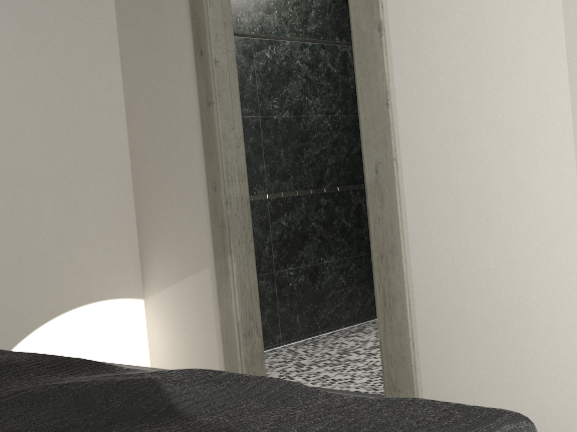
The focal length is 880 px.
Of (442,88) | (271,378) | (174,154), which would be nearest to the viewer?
(271,378)

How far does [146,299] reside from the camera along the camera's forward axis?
17.8ft

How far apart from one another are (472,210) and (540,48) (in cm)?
64

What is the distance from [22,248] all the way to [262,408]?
3.73m

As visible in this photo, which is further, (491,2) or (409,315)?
(409,315)

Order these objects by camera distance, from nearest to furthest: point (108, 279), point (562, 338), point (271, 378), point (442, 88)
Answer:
point (271, 378)
point (562, 338)
point (442, 88)
point (108, 279)

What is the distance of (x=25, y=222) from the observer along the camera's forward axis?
492cm

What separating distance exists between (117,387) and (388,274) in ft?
6.68

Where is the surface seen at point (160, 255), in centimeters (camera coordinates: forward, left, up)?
(520, 74, -23)

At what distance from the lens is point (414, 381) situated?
346 cm

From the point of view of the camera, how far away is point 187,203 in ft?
16.0

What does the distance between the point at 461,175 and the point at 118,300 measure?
2.74 metres

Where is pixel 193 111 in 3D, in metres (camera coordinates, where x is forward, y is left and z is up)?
(4.72, 0.50, 0.56)

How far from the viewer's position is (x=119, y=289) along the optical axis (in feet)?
17.5

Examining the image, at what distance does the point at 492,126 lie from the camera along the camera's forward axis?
310 cm

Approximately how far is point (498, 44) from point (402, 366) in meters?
1.33

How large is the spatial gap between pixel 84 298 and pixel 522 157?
2.99 metres

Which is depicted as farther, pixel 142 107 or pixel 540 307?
pixel 142 107

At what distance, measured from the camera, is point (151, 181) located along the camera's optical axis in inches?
205

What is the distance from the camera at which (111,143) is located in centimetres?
532

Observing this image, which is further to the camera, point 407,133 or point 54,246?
point 54,246

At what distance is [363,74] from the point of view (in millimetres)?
3523

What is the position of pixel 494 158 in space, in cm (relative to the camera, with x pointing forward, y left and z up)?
(311, -74, 21)
